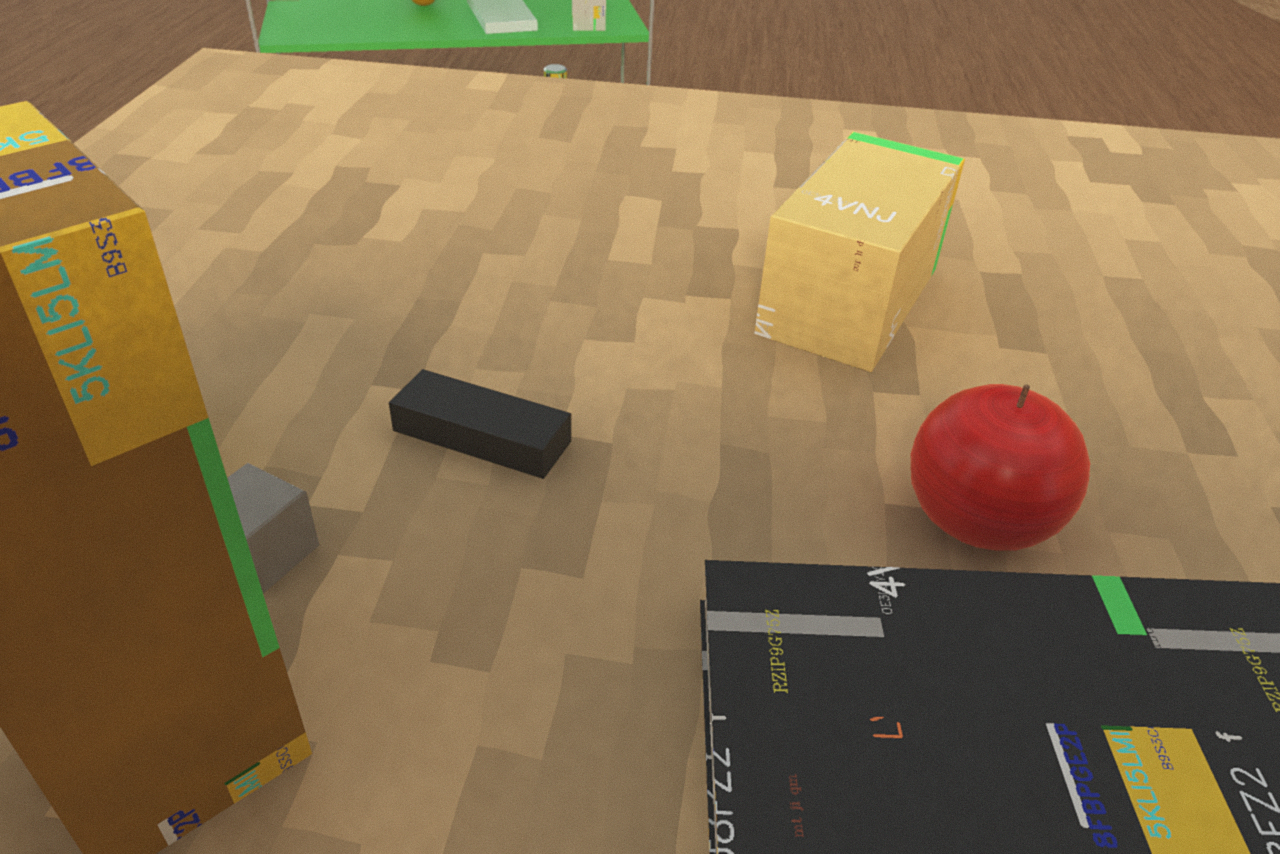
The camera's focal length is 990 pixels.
Calculate the distance from the box near (x=856, y=248) to the block near (x=481, y=423). [cm] Round it. Number only.
20
Distance from camera to the spot at pixel (x=10, y=619): does it exceed 44 cm?
Nope.
Identify whichever of the block near (x=481, y=423) and the spot at pixel (x=983, y=660) lies farther from the camera.
block near (x=481, y=423)
Please report the distance between the lens and the box near (x=856, y=248). [cm] Round it. Number only.
49
How far does the camera sit from the spot at pixel (x=841, y=36) (cm)? Round it. Number only.
374
